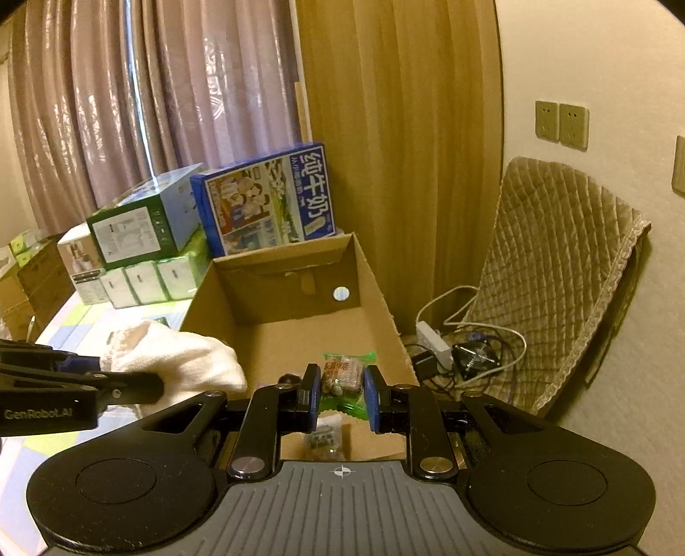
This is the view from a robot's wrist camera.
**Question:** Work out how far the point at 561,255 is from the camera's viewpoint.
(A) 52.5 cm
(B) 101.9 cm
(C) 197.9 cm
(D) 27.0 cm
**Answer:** (A) 52.5 cm

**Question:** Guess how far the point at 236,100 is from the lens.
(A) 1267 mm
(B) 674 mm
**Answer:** (A) 1267 mm

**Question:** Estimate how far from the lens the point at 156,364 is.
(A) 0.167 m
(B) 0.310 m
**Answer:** (A) 0.167 m

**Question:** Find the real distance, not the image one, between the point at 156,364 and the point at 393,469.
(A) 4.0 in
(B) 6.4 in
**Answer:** (B) 6.4 in

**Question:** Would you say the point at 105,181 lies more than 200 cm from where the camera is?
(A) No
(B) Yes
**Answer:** (A) No

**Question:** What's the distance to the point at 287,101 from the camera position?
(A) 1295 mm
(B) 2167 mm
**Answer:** (A) 1295 mm

